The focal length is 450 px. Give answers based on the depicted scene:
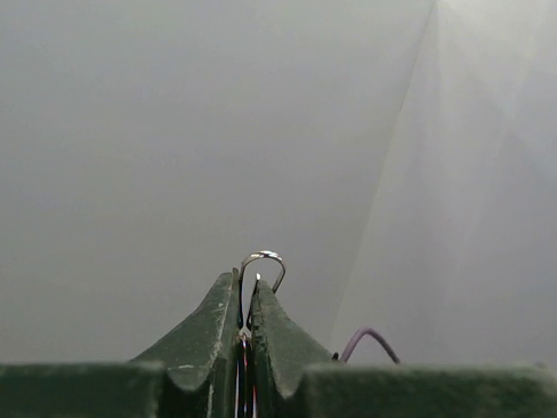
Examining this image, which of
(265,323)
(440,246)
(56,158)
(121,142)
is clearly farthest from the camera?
(440,246)

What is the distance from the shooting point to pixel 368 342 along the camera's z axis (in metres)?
0.95

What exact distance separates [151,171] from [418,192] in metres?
0.52

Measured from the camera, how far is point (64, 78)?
1.942 feet

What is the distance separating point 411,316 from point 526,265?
0.23 metres

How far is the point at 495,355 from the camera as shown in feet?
2.46

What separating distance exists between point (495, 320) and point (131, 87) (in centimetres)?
69.2

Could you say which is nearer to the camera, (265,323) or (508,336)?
(265,323)

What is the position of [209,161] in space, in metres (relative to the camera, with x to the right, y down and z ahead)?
(-0.117, -0.079, 0.754)

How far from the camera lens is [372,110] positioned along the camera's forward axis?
0.94 metres

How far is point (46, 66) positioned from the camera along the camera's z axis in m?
0.58

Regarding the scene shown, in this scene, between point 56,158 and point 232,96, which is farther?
point 232,96

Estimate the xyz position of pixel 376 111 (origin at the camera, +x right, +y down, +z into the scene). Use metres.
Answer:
(0.201, -0.201, 0.953)

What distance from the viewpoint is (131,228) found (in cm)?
69.7

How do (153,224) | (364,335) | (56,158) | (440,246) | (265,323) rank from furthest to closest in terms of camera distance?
(364,335) > (440,246) > (153,224) > (56,158) > (265,323)

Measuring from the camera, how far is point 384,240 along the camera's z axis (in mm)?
959

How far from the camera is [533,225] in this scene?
73.8 centimetres

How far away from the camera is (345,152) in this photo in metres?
0.93

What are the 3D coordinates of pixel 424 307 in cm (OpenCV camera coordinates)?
(27.8, 19.0, 86.3)

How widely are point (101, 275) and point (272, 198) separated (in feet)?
1.11

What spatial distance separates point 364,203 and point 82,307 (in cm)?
61.5

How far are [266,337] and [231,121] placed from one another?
27.32 inches

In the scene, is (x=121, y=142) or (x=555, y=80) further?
(x=555, y=80)
